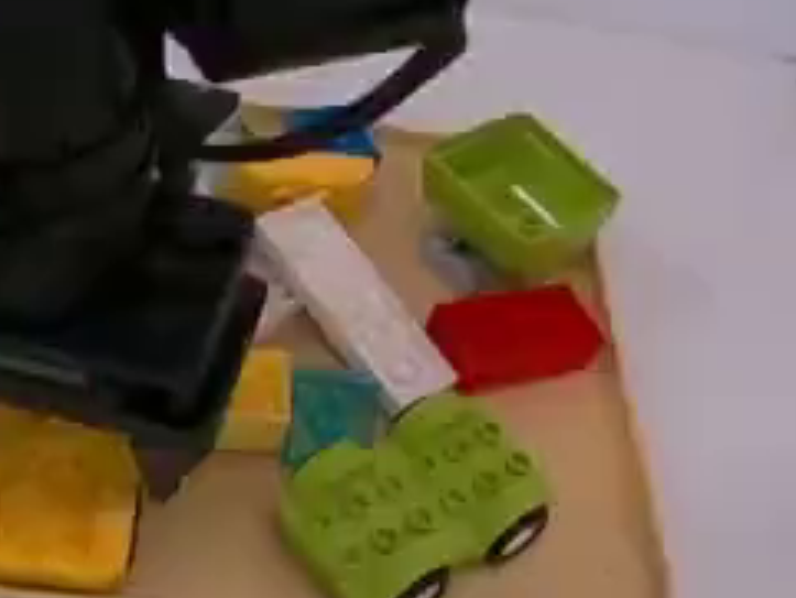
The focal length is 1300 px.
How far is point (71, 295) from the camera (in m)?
0.33
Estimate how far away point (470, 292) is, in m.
0.55
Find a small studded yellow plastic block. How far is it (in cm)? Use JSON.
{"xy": [262, 408], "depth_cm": 46.1}
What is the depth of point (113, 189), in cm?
30.7
